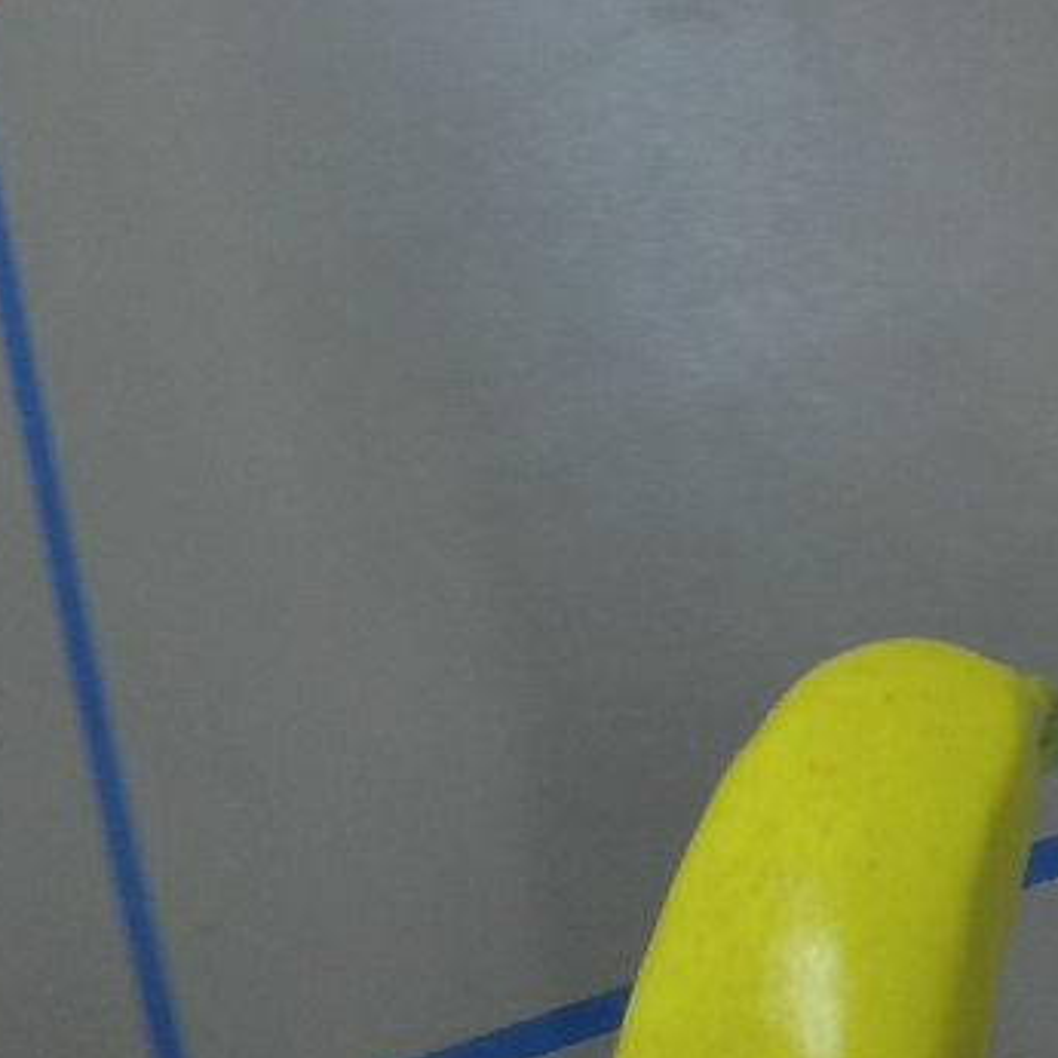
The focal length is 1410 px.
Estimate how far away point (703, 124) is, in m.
0.460
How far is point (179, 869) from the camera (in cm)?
43.1
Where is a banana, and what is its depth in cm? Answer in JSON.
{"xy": [808, 1025], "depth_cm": 13.8}
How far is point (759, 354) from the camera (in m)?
0.434
